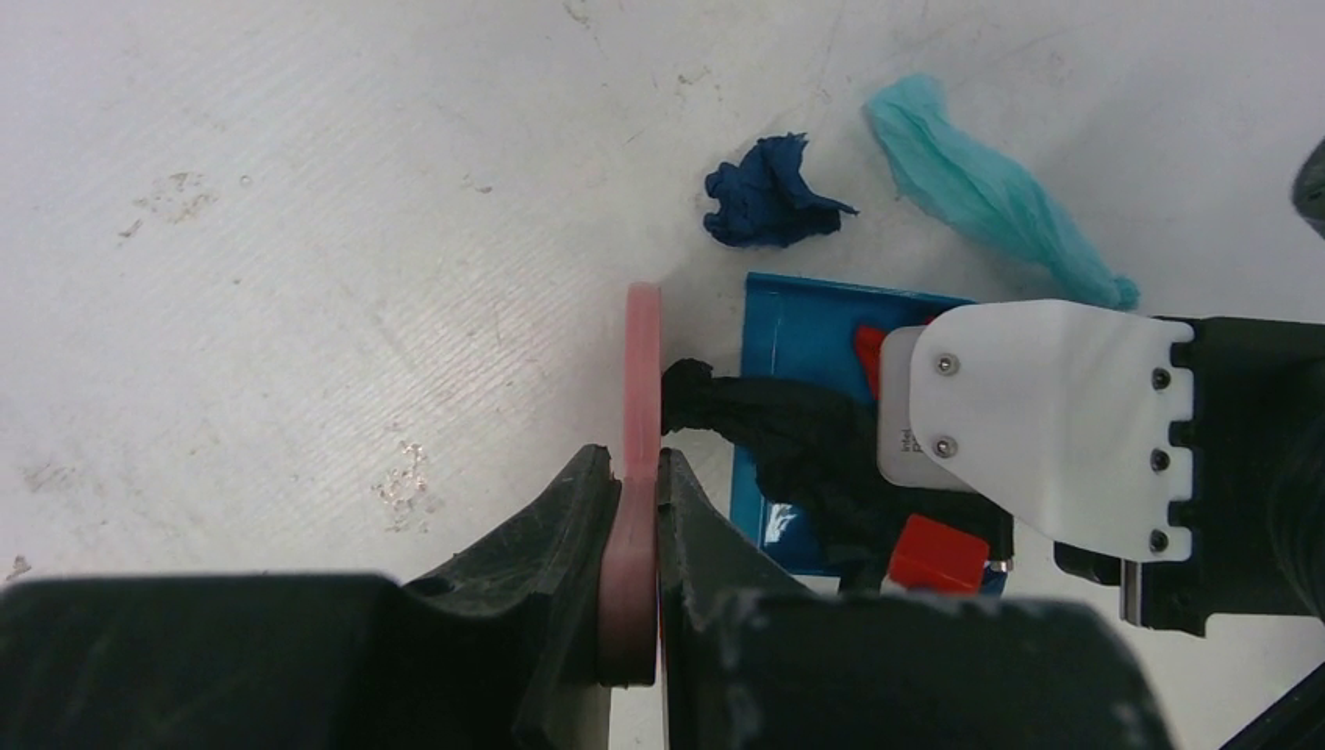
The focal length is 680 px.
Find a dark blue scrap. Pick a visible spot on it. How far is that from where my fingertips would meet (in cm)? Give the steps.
Where the fingertips would meet: at (635, 460), depth ≈ 14.9 cm
Dark blue scrap: at (771, 211), depth ≈ 27.0 cm
Ahead = object depth − fingertip depth = 27.0 − 14.9 = 12.1 cm
Right of the fingertips ≈ 5.0 cm
Down from the fingertips ≈ -8.5 cm
Distance = √(ahead² + right² + down²) = √(12.1² + 5.0² + (-8.5)²) = 15.6 cm
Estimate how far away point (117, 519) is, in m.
0.269
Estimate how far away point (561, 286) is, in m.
0.279
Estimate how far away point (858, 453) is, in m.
0.258
